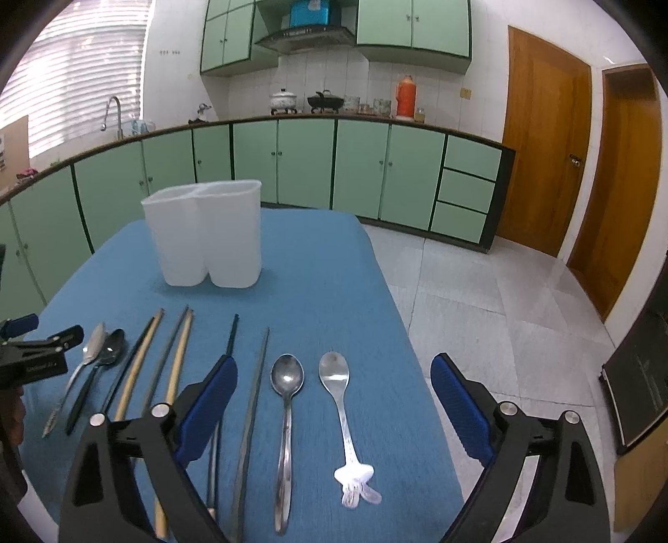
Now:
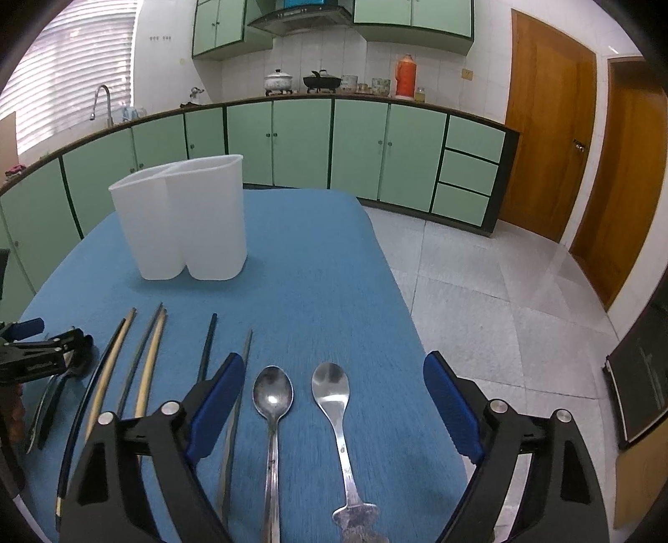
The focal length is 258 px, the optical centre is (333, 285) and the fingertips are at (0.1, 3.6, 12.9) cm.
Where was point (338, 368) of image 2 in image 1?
[340, 357]
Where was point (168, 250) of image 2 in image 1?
[193, 261]
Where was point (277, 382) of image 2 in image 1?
[291, 366]
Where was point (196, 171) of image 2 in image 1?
[222, 195]
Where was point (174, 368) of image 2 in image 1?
[202, 358]
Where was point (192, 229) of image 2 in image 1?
[217, 243]
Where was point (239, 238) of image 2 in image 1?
[255, 253]
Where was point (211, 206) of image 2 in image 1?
[235, 224]
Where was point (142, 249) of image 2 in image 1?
[169, 259]
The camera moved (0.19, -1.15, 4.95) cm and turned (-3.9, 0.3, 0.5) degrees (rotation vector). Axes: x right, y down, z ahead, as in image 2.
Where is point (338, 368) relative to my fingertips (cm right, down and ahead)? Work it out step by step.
Match in image 1: (340, 357)
Lens distortion: small
Corrected for the turn = (340, 357) rotated by (3.9, -0.3, -0.5) degrees = (339, 338)
Shift in y = 338 - 368 = -30 px
Pixels from centre = 338 - 285 = 53 px
Depth = (focal length · move down - pixels from centre · move ahead) / shift = (258 · (-1.15) - 53 · 4.95) / (-30) = (-296.7 - 262.35) / (-30) = -559.05 / (-30) = 18.6 cm
Right of the camera ≈ 0.4 cm
Down from the camera ≈ 6.2 cm
From the fingertips = (right, down, depth) - fingertips = (0.4, 6.2, 18.6) - (0.1, 3.6, 12.9) = (0.3, 2.6, 5.7) cm
Is that point where the fingertips would close? no
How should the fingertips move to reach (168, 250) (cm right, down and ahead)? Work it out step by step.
Match in image 1: (193, 261)
Lens distortion: too large to triangulate
Estimated depth ≈ 24.0 cm
Right of the camera ≈ -18.3 cm
Down from the camera ≈ -3.8 cm
From the fingertips = (right, down, depth) - fingertips = (-18.3, -3.8, 24.0) - (0.1, 3.6, 12.9) = (-18.4, -7.4, 11.1) cm
Is that point where the fingertips would close? no
